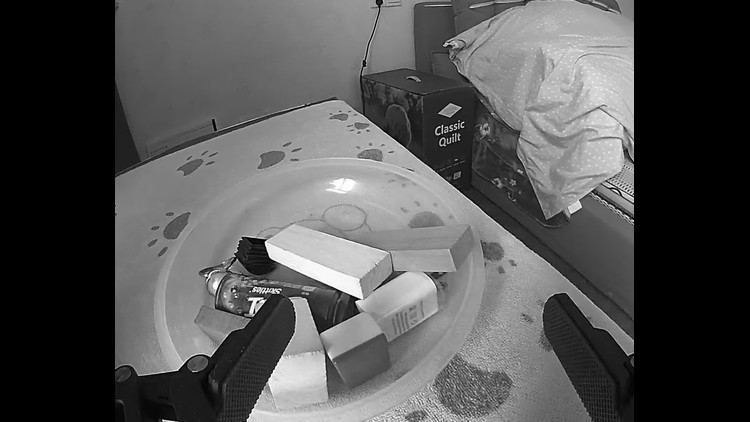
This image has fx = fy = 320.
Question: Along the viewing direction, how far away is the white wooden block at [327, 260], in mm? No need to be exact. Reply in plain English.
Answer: 184mm.

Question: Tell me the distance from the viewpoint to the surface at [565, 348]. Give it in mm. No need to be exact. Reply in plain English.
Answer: Around 81mm.

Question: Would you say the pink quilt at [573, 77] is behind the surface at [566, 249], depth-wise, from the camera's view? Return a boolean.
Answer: False

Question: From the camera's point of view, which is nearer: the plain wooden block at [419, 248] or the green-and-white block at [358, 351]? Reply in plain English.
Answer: It looks like the green-and-white block is nearer.

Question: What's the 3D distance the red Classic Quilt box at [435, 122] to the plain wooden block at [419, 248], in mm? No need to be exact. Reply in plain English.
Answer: Straight line: 1109mm.

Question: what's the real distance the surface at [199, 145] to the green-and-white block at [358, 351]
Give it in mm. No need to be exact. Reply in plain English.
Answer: It's about 441mm.

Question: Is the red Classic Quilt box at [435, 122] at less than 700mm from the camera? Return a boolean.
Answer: False

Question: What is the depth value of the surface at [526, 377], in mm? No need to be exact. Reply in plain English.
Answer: About 146mm from the camera.

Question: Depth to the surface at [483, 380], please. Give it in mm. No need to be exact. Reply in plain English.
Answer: Close to 151mm.

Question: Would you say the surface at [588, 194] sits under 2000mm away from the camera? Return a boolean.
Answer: True

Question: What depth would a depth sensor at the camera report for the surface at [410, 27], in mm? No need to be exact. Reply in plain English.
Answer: The camera is 1482mm from the surface at [410, 27].

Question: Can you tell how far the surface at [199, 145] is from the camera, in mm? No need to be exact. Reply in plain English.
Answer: Depth: 440mm.

